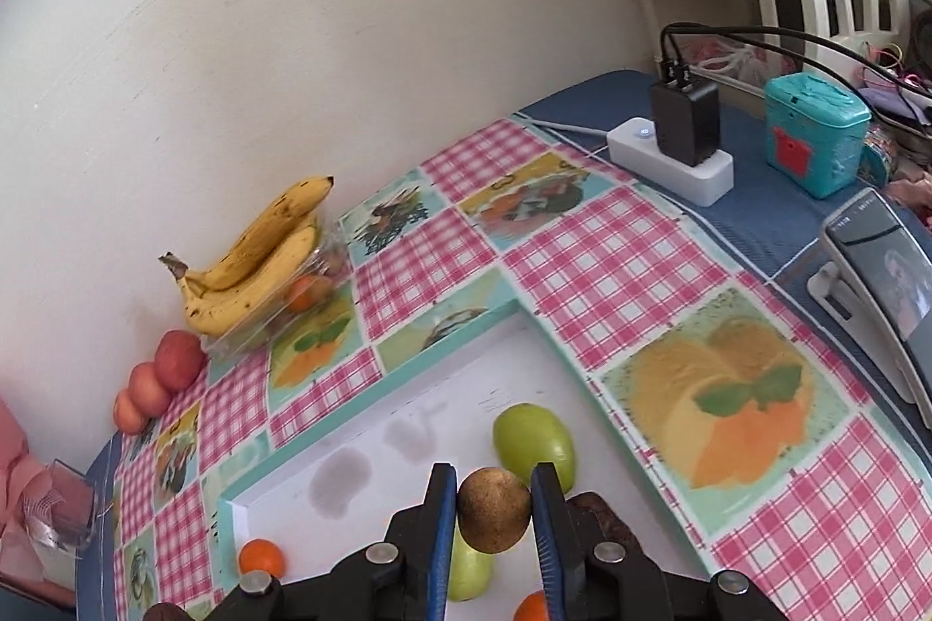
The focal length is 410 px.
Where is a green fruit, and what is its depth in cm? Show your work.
Position in the image: (529, 434)
Endpoints: (493, 437), (574, 453)
Size in pixels = sqrt((574 - 493)^2 + (453 - 437)^2) = 83 px
Real size ≈ 4.3 cm
Depth = focal length * real size / size in pixels = 410 * 4.3 / 83 = 21.2 cm
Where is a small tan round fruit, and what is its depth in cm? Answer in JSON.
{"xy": [492, 497], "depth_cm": 11.5}
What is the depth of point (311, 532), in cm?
26.3
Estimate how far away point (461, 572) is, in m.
0.181
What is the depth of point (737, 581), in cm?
6.4
